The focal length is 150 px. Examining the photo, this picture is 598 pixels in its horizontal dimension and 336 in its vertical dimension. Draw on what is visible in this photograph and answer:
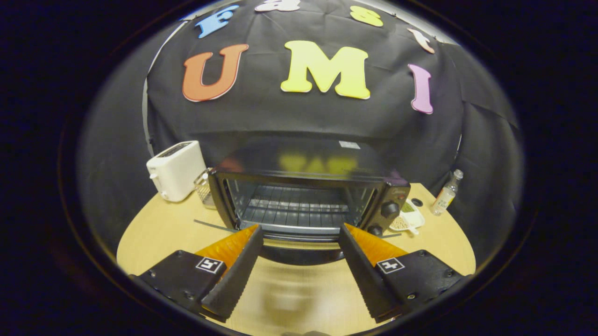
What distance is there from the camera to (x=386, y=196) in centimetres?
21.6

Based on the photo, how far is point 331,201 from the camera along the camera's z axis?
0.38m

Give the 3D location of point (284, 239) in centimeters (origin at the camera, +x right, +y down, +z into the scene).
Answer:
(-3.9, 16.2, 27.4)

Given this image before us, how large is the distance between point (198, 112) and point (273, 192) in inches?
20.30

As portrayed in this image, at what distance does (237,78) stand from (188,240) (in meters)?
0.65

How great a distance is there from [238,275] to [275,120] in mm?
567

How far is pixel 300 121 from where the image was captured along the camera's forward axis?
55.3cm

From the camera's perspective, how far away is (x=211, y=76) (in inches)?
16.21

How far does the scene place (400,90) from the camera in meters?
0.47

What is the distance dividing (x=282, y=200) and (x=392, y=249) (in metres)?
0.31

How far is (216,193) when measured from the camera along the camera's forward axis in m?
0.22

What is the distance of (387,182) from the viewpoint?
0.683 feet

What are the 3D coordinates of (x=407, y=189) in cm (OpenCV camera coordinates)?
(17.4, 3.7, 20.6)

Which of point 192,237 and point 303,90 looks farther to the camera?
point 303,90

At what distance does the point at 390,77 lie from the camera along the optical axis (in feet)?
1.48

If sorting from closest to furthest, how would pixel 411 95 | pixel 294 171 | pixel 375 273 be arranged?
pixel 375 273
pixel 294 171
pixel 411 95

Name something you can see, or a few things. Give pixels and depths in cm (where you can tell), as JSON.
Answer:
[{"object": "bare wire rack", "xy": [294, 207]}, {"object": "thin dark strip", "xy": [212, 226], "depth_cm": 31.2}, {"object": "white pop-up toaster", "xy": [175, 170], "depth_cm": 33.4}, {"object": "wooden table", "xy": [159, 228]}, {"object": "clear container", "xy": [203, 189]}, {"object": "black toaster oven", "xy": [303, 163], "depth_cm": 24.7}]

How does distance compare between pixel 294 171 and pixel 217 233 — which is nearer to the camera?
pixel 294 171
